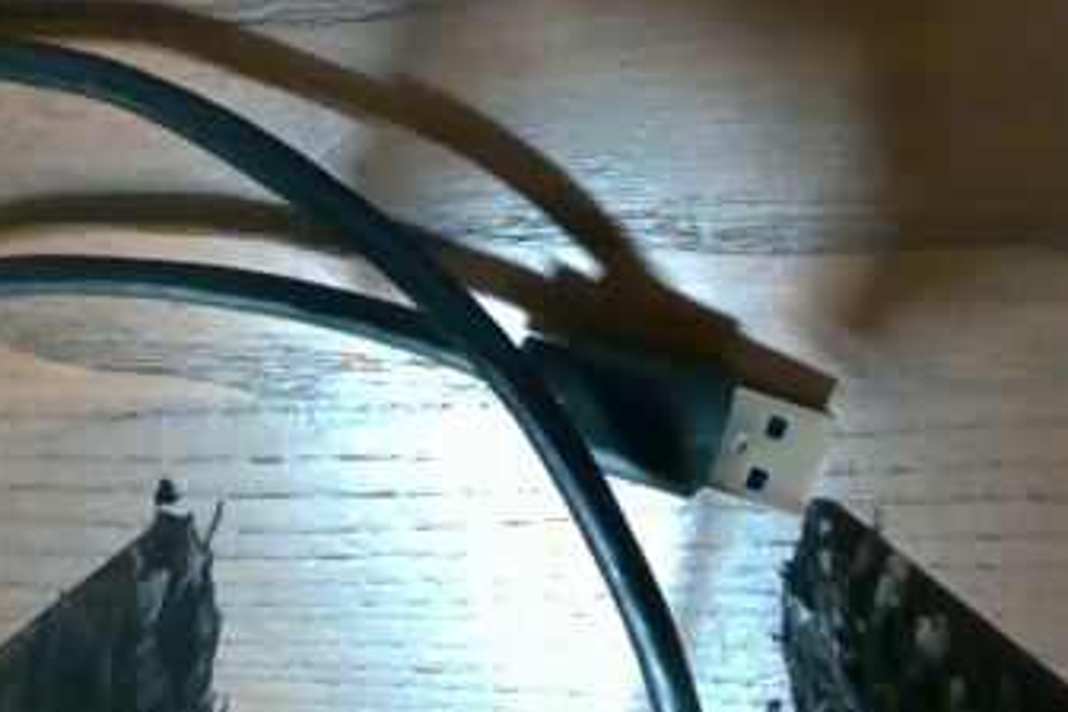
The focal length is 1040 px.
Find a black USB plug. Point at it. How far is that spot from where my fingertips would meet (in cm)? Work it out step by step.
Where the fingertips would meet: at (481, 612), depth ~ 9.5 cm
Black USB plug: at (688, 433), depth ~ 11.3 cm
Ahead = object depth - fingertip depth = 11.3 - 9.5 = 1.8 cm
Right of the fingertips ~ 2.3 cm
Down from the fingertips ~ -1.3 cm
Straight-line distance = sqrt(ahead**2 + right**2 + down**2) = sqrt(1.8**2 + 2.3**2 + (-1.3)**2) = 3.2 cm
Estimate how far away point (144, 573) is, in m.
0.085
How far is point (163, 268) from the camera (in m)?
0.121
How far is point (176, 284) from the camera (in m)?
0.120
